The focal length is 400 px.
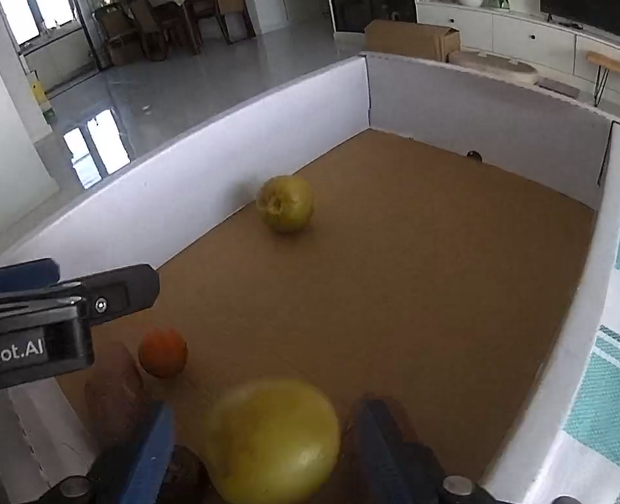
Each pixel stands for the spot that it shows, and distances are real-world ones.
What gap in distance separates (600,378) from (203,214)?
0.337 metres

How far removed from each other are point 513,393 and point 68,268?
1.017 feet

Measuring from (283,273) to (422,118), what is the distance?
259mm

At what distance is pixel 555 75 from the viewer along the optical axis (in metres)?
2.089

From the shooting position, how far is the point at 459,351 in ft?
0.767

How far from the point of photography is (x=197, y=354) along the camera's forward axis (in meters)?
0.251

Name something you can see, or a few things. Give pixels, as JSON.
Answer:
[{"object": "yellow fruit", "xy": [272, 444]}]

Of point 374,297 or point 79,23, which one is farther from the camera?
point 79,23

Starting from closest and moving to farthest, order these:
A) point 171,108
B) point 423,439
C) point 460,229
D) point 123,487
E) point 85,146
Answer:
point 123,487, point 423,439, point 460,229, point 85,146, point 171,108

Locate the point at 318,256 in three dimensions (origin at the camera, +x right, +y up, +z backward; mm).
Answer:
(6, -4, -311)

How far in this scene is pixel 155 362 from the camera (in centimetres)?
22.5

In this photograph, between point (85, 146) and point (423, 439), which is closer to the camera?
point (423, 439)

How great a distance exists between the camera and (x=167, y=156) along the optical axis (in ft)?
0.950

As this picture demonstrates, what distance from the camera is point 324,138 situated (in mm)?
424

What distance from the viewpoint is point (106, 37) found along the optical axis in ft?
12.861

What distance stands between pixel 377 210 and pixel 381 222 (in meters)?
0.018

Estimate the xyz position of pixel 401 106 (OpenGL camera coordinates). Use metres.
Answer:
(0.108, 0.169, -0.436)

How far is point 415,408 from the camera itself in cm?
20.9
